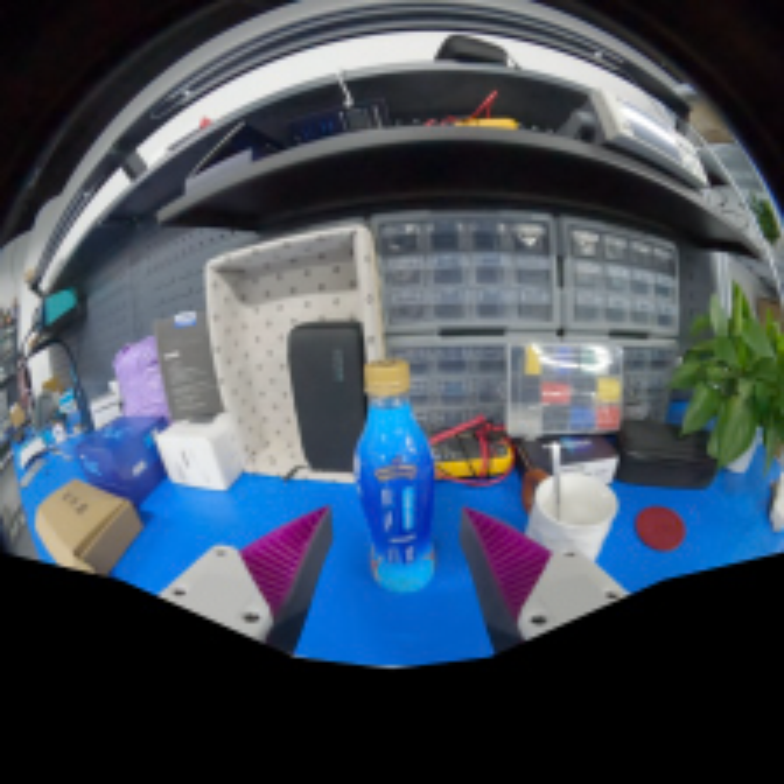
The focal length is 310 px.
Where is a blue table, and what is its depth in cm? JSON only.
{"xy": [393, 621], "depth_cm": 22.7}
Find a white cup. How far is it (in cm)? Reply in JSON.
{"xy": [572, 509], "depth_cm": 23.1}
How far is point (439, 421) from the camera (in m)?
0.52
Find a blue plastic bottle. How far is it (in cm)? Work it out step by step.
Location: (400, 488)
Endpoints: (358, 476), (432, 476)
Size in pixels = 432 - 358 = 74 px
True size ≈ 5.3 cm
Depth = focal length · true size / size in pixels = 310 · 5.3 / 74 = 22.2 cm
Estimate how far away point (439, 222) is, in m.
0.41
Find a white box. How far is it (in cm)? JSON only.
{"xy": [201, 449], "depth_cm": 41.4}
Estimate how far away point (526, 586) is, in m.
0.07
